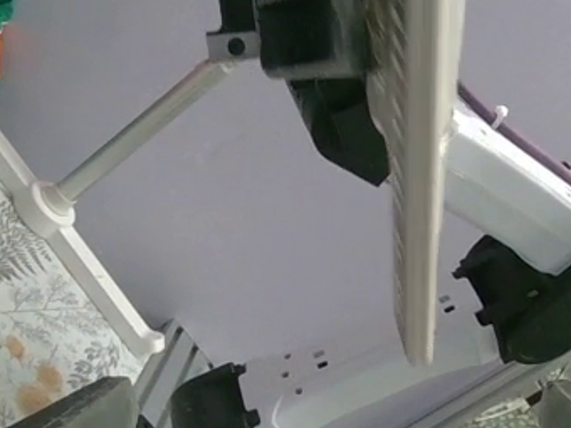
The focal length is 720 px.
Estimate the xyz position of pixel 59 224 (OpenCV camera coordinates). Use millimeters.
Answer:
(-229, 12, 762)

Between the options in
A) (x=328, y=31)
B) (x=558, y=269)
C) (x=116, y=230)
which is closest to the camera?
(x=328, y=31)

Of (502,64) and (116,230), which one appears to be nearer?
(502,64)

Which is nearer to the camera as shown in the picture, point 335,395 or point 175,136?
point 335,395

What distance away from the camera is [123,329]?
2.522 feet

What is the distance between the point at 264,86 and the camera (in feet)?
2.70

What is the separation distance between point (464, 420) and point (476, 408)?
0.02 m

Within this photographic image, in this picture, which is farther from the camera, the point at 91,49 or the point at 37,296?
the point at 91,49

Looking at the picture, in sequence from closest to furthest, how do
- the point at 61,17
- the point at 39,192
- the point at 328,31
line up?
1. the point at 328,31
2. the point at 39,192
3. the point at 61,17

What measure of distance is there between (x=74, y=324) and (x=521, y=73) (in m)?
0.54

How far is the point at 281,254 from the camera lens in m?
0.87

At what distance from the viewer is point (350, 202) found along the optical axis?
0.85m

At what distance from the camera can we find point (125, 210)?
0.87 meters

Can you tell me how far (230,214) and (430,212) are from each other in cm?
70.9

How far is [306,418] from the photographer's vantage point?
531 millimetres

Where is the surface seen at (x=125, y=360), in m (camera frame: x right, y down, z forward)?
(-0.164, 0.151, 0.749)

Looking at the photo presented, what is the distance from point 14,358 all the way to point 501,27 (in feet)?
1.92

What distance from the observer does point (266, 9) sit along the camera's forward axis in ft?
0.78

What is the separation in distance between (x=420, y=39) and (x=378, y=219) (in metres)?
0.71

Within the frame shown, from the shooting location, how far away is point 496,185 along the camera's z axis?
1.415ft

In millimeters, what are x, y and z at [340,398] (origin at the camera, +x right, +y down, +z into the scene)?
(41, 139, 530)

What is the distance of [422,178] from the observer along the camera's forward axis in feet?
0.51

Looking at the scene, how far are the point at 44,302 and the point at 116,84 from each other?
271 millimetres
